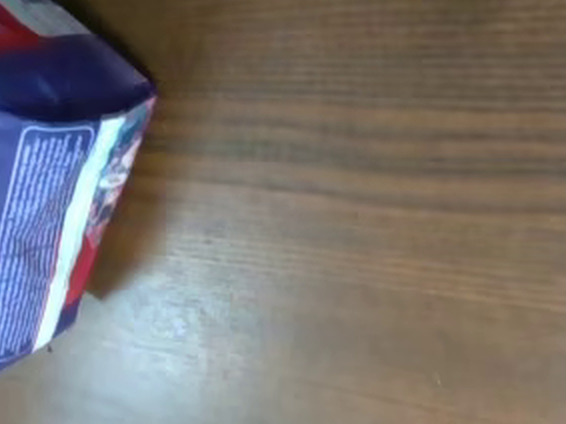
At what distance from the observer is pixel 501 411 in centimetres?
19.8

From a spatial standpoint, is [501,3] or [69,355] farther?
[69,355]

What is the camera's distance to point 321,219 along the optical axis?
0.666 feet

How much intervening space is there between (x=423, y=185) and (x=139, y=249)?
117mm

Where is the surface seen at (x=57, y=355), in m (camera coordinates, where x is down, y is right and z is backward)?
(0.068, -0.108, -0.305)

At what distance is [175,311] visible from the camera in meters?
0.252

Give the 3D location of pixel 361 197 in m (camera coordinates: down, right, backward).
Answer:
(-0.004, 0.023, -0.193)

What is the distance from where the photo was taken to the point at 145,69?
0.214m

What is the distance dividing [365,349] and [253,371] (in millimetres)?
52

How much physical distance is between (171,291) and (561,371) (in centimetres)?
14.1

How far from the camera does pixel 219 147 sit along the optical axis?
0.211 metres

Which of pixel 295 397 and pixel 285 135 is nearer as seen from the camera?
pixel 285 135

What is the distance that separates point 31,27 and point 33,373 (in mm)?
192

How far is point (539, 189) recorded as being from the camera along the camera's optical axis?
0.547 feet

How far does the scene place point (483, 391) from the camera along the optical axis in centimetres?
19.8

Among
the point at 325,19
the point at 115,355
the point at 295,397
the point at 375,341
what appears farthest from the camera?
the point at 115,355

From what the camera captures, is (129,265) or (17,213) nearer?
(17,213)

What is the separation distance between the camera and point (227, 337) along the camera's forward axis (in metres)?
0.244

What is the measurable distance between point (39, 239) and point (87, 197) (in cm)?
2.0

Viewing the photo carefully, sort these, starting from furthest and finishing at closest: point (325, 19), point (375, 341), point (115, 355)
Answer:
1. point (115, 355)
2. point (375, 341)
3. point (325, 19)

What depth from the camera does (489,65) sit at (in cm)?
16.2

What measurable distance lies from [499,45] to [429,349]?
0.094 meters

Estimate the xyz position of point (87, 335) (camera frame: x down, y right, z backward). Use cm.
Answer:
(5.5, -8.7, -28.7)
